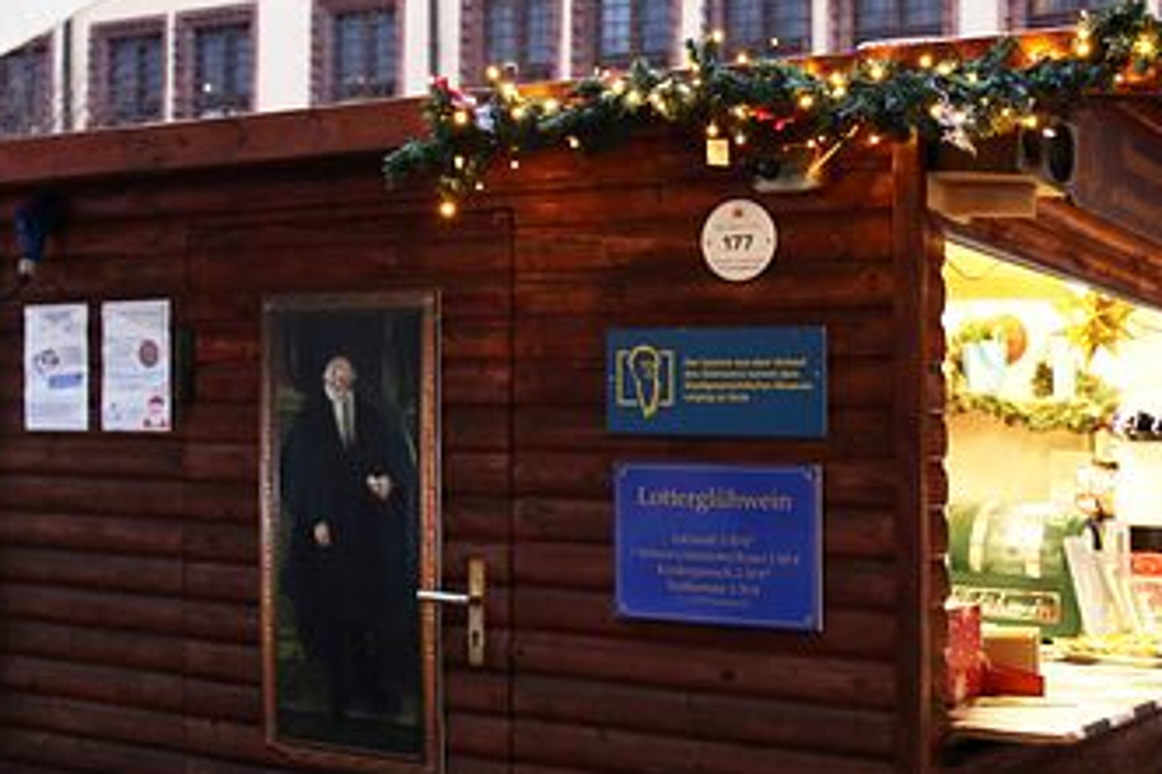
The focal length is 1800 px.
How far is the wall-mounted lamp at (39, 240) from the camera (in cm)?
523.0
